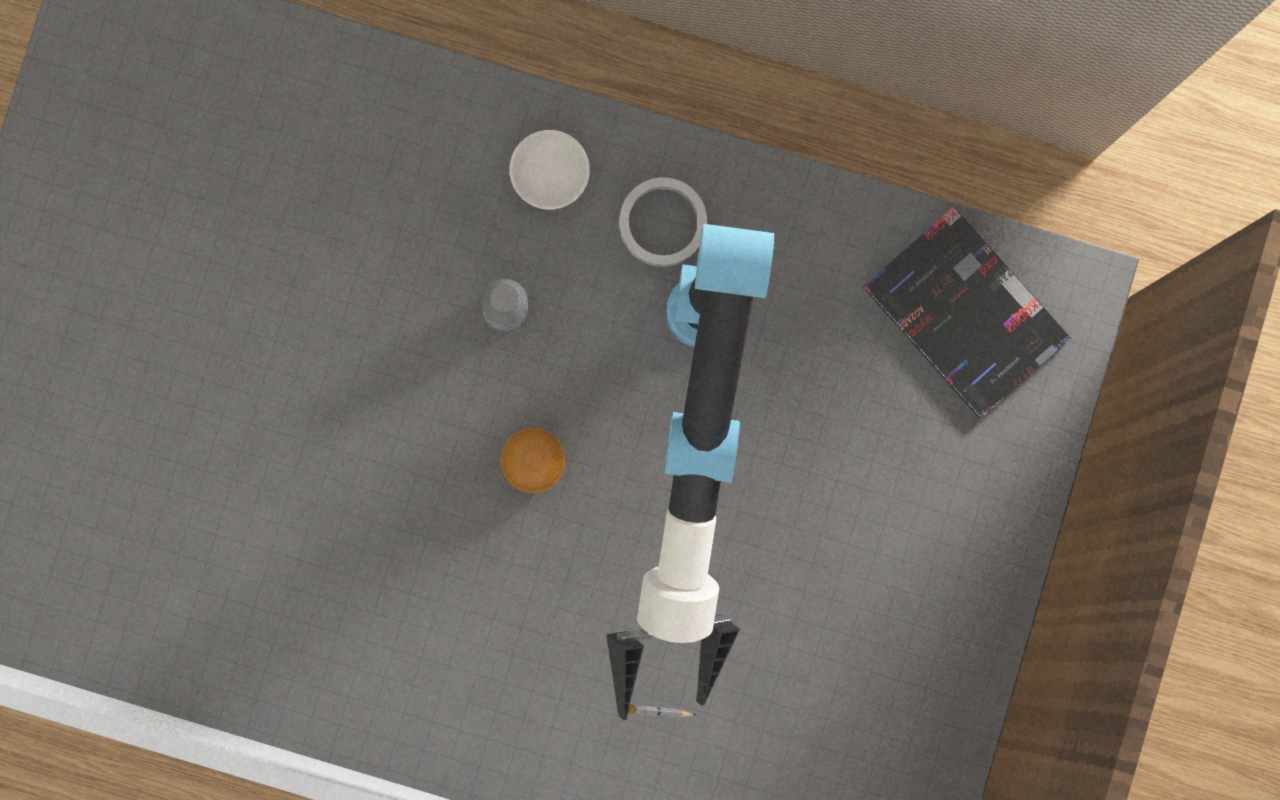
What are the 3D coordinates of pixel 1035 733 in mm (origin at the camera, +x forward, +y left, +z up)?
(3916, -444, -374)

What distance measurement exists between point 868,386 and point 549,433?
357 millimetres

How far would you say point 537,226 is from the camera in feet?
12.588

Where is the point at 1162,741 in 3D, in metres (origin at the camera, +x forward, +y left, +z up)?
(4.562, -0.683, -0.446)

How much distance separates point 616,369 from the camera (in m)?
3.828

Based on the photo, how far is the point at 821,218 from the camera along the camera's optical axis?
12.623 feet

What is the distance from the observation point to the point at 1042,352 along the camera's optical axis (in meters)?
3.826

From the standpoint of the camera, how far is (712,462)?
3334 mm

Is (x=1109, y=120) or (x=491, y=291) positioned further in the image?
(x=1109, y=120)

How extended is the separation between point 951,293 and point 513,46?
991 mm

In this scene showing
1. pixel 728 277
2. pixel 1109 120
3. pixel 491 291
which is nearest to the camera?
pixel 728 277

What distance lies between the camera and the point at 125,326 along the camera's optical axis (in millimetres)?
3814

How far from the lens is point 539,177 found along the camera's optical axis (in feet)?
12.588

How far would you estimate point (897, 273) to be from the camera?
3.827 metres

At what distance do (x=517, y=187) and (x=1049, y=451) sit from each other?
652 millimetres

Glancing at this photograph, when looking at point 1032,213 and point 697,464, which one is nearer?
point 697,464

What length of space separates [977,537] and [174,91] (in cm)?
100.9
